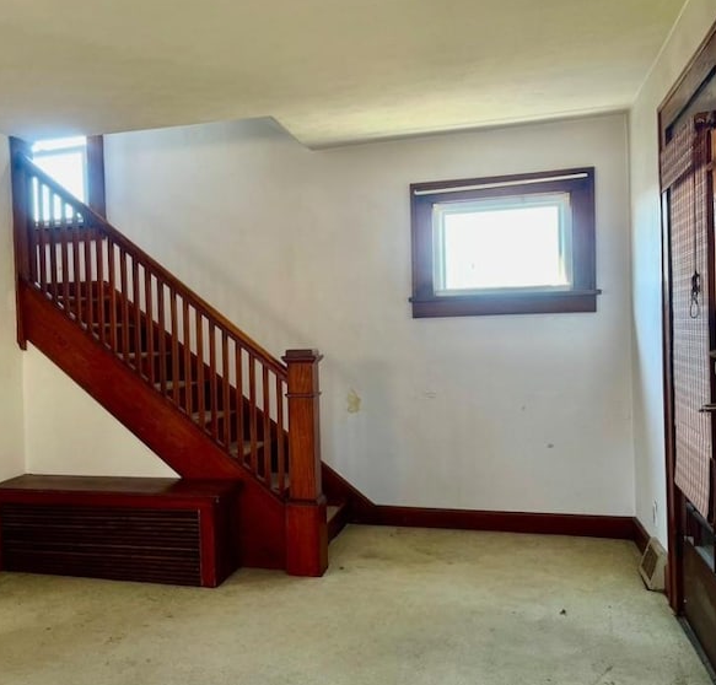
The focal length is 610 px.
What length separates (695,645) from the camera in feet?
7.62

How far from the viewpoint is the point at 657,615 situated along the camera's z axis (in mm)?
2578

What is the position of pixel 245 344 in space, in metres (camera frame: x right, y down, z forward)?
(-0.59, 0.01, 3.16)

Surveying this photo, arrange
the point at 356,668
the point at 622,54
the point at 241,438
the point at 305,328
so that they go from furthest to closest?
the point at 305,328 → the point at 241,438 → the point at 622,54 → the point at 356,668

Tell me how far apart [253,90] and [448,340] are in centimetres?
181

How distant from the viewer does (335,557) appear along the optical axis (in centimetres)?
331

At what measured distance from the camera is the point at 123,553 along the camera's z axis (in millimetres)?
3055

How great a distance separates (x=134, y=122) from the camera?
332cm

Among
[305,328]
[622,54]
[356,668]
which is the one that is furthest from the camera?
[305,328]

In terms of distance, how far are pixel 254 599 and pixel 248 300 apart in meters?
1.96

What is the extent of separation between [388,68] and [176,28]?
0.92 meters

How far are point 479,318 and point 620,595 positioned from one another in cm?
165

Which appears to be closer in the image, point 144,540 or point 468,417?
point 144,540

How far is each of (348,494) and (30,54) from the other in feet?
9.45

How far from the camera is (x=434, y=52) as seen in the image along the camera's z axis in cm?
254

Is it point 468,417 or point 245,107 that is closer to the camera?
point 245,107

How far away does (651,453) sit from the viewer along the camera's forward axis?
307 centimetres

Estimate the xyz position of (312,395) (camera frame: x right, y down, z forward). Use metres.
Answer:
(-0.23, 0.27, 3.06)

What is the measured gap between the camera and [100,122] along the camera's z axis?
10.8 ft

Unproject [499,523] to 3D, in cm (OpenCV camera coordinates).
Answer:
(85, 110, 371)

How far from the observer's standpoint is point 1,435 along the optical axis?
3.36m

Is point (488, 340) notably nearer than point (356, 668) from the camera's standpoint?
No

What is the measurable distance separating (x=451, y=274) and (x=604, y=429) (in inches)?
50.4
